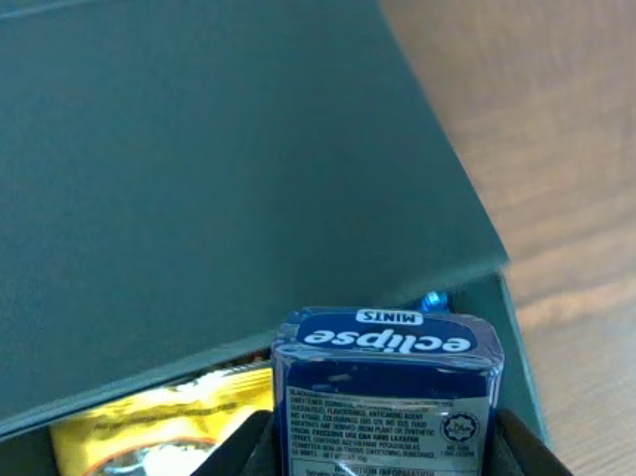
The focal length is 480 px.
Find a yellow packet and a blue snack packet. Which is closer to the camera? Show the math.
Yellow packet: pixel (132, 447), depth ≈ 19.3 cm
Blue snack packet: pixel (388, 373), depth ≈ 7.9 cm
Comparison: 7.9 < 19.3
Closer to the camera: blue snack packet
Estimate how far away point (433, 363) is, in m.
0.079
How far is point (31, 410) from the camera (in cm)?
15.0
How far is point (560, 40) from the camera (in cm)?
26.4
